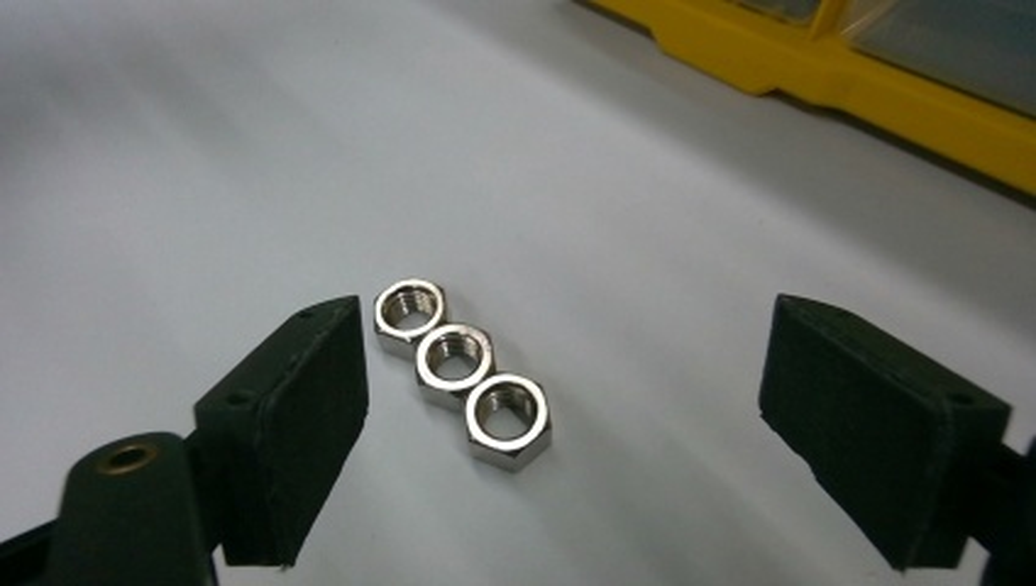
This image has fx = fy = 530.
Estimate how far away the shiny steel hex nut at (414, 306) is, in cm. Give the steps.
Real span: about 2.2 cm
Opposite edges: (380, 343), (434, 286)
Span in pixels = sqrt((434 - 380)^2 + (343 - 286)^2) = 79 px
Depth = focal length * real span / span in pixels = 530 * 2.2 / 79 = 14.8 cm
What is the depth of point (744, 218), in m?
0.177
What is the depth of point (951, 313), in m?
0.151
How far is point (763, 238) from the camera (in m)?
0.172
